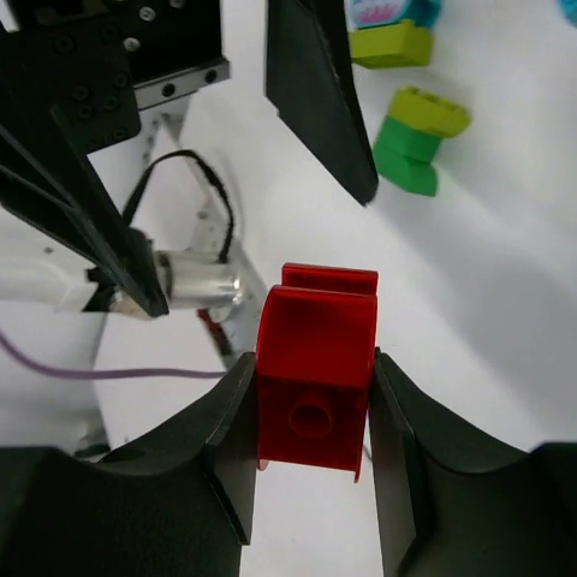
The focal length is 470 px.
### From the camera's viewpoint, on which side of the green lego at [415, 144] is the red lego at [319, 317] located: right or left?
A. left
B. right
A. left

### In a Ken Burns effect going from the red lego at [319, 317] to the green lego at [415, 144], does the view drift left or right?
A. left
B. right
B. right

